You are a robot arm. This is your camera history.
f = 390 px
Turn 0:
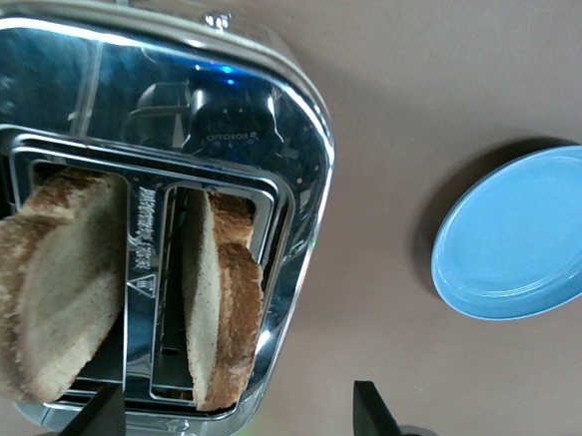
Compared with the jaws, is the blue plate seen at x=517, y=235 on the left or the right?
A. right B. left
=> A.
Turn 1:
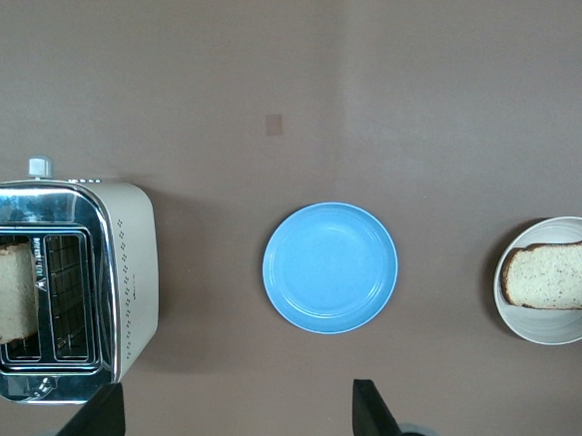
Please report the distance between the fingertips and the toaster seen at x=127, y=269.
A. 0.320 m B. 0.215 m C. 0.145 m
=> A.
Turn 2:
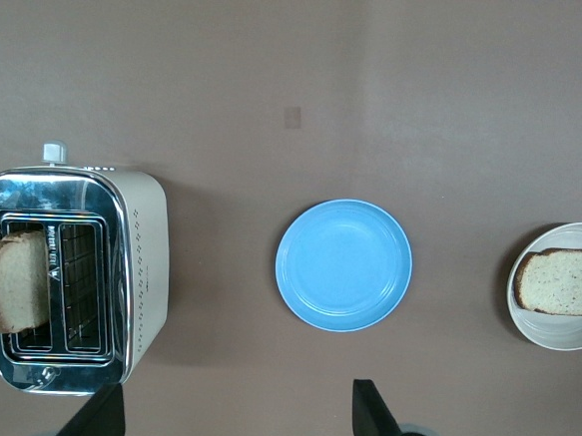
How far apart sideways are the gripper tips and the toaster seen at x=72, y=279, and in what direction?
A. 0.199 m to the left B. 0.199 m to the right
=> A.
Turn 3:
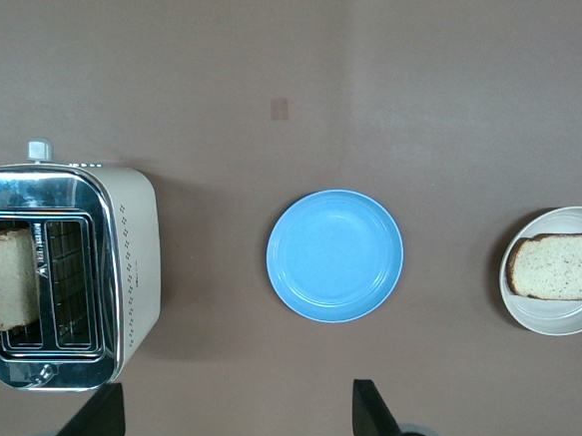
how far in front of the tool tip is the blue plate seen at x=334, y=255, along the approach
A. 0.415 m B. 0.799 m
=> A.
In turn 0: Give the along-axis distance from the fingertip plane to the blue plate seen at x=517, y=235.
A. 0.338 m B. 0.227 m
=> B.
